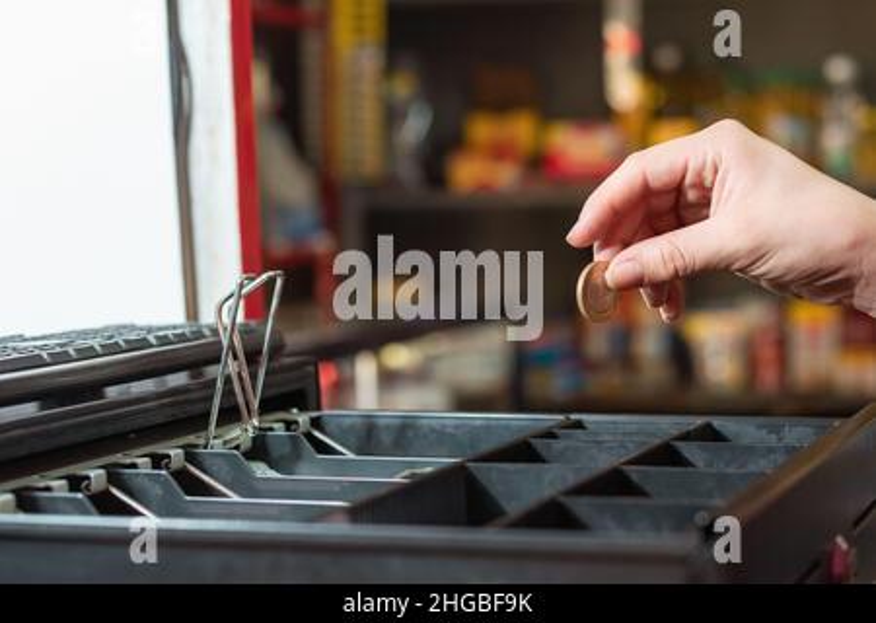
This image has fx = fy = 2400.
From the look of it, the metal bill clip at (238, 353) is 98 centimetres from the camera.
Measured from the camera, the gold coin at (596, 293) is 98 centimetres away.
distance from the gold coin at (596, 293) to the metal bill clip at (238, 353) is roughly 15 centimetres
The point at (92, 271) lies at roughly 120 centimetres from the camera.
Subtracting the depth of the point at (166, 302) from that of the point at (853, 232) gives -21 centimetres.
